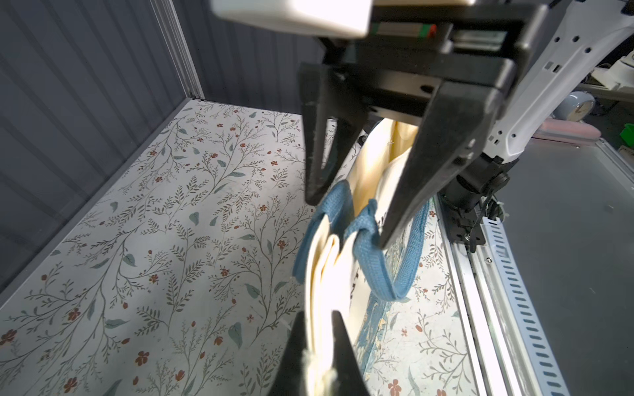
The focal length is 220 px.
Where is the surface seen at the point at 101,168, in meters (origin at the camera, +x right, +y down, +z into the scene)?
(-0.480, -0.059, 0.495)

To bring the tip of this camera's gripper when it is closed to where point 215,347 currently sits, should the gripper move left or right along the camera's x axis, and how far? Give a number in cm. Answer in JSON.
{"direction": "left", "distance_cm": 14.7}

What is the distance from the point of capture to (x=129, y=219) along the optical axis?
1.417 ft

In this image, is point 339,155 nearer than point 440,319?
Yes

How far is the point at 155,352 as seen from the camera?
31.2 cm

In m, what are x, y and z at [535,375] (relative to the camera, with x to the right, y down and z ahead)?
(0.318, 0.243, 0.323)

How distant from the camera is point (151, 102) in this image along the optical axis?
1.961 feet

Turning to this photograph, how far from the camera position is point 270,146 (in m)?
0.586

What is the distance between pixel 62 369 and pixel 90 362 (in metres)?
0.031

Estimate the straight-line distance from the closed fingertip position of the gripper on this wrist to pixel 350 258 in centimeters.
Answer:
3.2

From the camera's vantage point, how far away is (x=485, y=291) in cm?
39.1

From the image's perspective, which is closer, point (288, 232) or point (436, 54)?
point (436, 54)

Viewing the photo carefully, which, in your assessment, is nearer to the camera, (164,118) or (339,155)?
(339,155)

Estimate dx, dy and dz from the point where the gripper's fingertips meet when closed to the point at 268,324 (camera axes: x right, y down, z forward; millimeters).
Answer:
(-75, 133, 246)

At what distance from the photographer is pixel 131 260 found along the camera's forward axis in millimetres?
386

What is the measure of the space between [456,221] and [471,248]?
58mm

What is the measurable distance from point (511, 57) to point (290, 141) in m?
0.544

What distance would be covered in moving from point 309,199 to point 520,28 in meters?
0.115

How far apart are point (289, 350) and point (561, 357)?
1.638 ft

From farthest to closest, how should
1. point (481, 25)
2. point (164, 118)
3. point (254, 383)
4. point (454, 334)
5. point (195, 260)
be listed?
1. point (164, 118)
2. point (195, 260)
3. point (454, 334)
4. point (254, 383)
5. point (481, 25)

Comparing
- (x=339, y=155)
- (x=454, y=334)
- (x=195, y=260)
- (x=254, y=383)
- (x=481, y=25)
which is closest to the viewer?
(x=481, y=25)

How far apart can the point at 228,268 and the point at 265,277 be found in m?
0.067

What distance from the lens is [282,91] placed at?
27.72 inches

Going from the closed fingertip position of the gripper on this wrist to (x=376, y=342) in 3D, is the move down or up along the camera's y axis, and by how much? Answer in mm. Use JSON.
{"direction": "down", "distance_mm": 156}

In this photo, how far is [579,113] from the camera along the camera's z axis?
665 millimetres

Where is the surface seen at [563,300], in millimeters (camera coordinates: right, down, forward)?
(433, 170, 390)

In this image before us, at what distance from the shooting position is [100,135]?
1.578 ft
